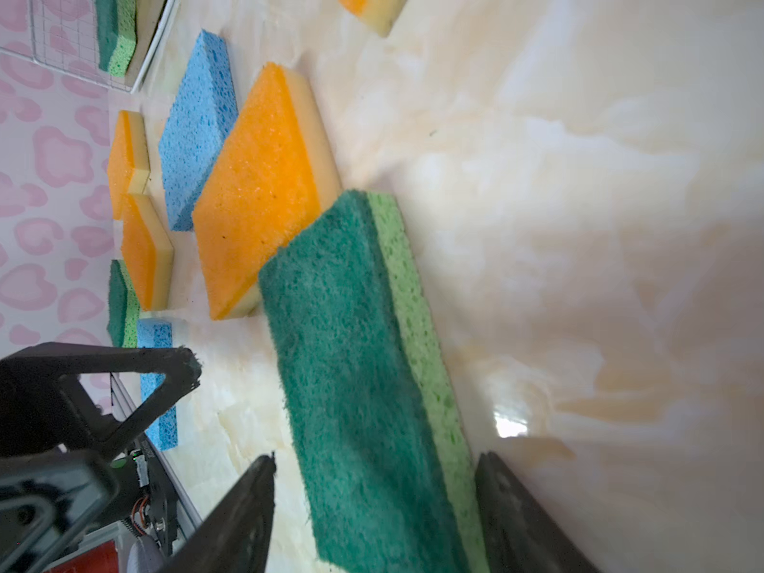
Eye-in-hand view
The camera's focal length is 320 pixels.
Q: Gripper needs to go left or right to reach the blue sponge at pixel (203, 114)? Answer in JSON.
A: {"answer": "left"}
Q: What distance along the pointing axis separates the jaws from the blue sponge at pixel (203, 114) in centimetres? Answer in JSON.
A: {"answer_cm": 17}
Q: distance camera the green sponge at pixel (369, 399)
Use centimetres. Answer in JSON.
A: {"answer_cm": 10}
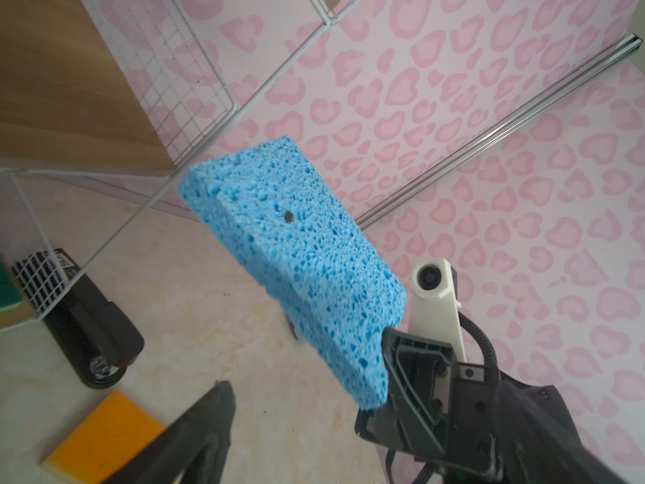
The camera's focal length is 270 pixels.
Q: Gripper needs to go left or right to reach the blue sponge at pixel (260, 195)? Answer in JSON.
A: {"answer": "left"}
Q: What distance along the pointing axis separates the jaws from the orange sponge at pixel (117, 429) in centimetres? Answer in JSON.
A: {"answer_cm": 11}
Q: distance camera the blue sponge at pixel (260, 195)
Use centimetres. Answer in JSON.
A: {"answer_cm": 12}
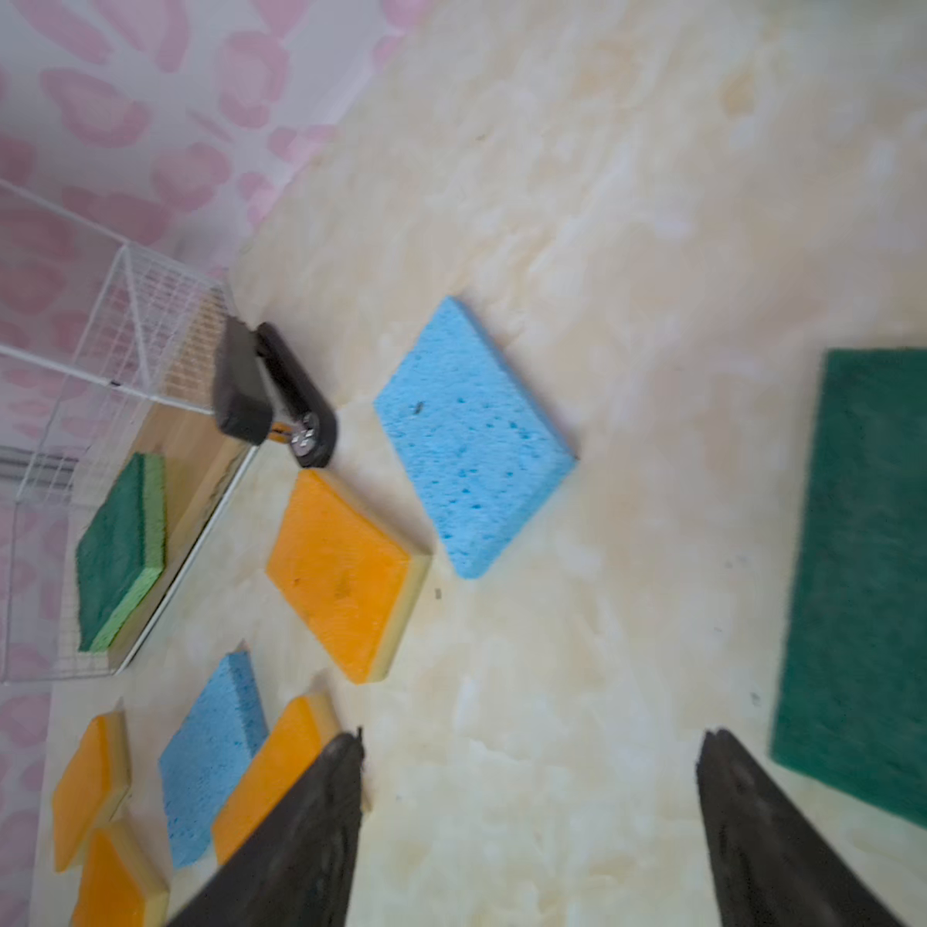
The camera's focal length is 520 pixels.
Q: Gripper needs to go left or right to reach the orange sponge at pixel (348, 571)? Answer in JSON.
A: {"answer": "left"}
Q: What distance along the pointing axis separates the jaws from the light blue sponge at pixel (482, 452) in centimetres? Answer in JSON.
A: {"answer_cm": 16}
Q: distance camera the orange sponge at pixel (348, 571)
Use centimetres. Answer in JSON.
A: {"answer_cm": 28}
